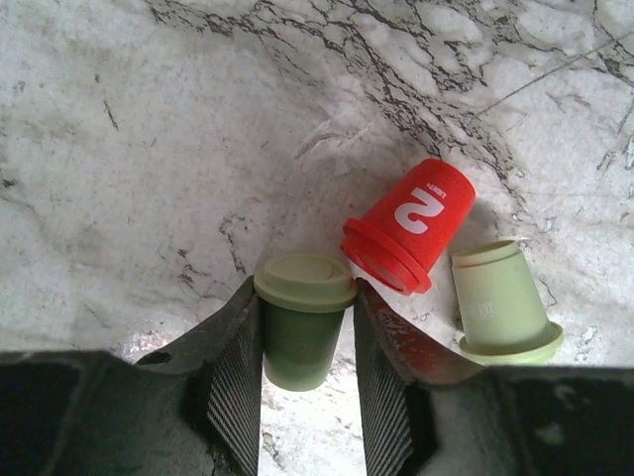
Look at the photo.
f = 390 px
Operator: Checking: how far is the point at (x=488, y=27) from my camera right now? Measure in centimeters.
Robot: 14.5
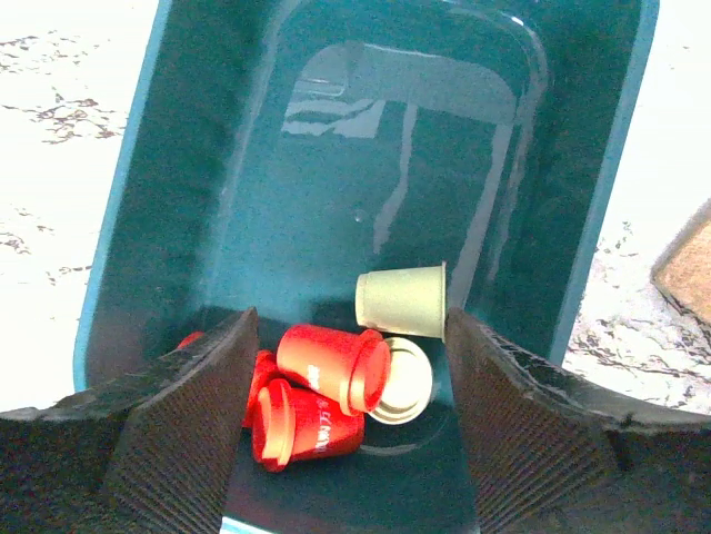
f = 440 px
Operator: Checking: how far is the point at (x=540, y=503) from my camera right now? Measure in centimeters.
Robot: 7.3
